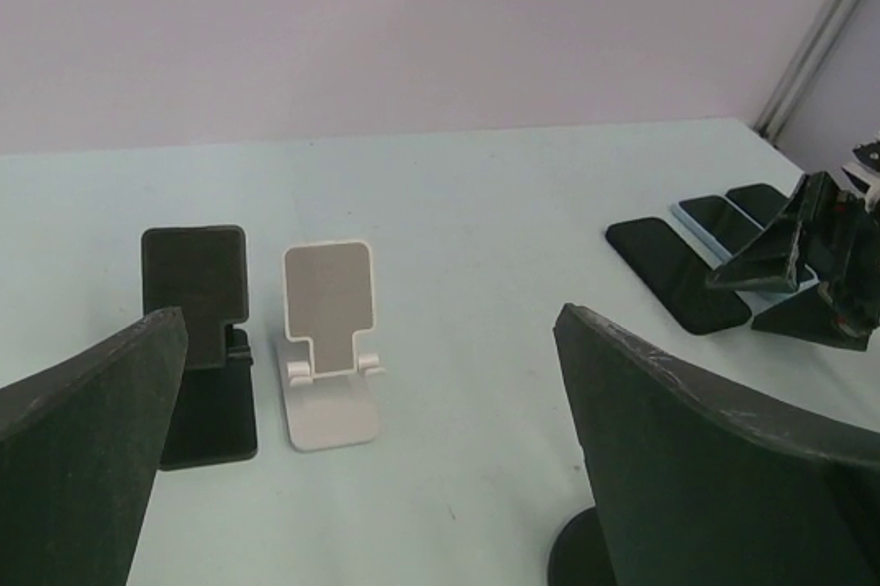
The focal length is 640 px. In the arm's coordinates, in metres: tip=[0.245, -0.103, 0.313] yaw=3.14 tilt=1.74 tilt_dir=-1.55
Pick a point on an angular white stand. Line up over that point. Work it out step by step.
Angular white stand: pixel (328, 277)
Spot straight below the gripper: below the image
Gap right in the image: about -0.011 m
Gap up in the image: about 0.215 m
Image right, in the arm's axes = (cos(yaw), sin(yaw)) = (cos(3.14), sin(3.14)) = (-1.000, 0.002)
Image up, in the arm's axes = (-sin(yaw), cos(yaw)) = (-0.002, -1.000)
Move = gap right * image right + gap up * image up = -0.011 * (-1.000, 0.002) + 0.215 * (-0.002, -1.000) = (0.011, -0.215) m
Goal = tip + move = (0.245, -0.103) + (0.011, -0.215) = (0.256, -0.318) m
Distance to move = sqrt(0.011^2 + (-0.215)^2) = 0.215 m
Lined up to begin with (within 0.02 m)? 0.215 >= 0.02, so no
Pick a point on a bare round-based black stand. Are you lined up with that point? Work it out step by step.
Bare round-based black stand: pixel (582, 585)
Spot straight below the gripper: below the image
Gap right in the image: about 0.162 m
Gap up in the image: about 0.055 m
Image right, in the arm's axes = (cos(yaw), sin(yaw)) = (cos(3.14), sin(3.14)) = (-1.000, 0.002)
Image up, in the arm's axes = (-sin(yaw), cos(yaw)) = (-0.002, -1.000)
Move = gap right * image right + gap up * image up = 0.162 * (-1.000, 0.002) + 0.055 * (-0.002, -1.000) = (-0.162, -0.055) m
Goal = tip + move = (0.245, -0.103) + (-0.162, -0.055) = (0.083, -0.158) m
Distance to move = sqrt((-0.162)^2 + (-0.055)^2) = 0.171 m
Lined up (within 0.02 m)? 0.171 >= 0.02, so no
